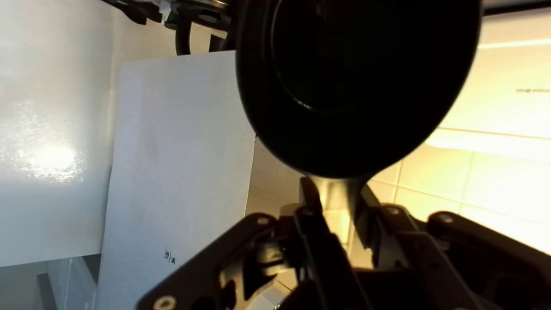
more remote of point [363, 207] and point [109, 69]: point [109, 69]
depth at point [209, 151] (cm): 48.3
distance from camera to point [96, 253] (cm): 103.6
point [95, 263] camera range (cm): 104.1
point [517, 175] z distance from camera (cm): 52.5
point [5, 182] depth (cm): 83.8
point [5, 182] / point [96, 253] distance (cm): 34.3
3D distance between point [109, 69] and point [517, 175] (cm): 101.3
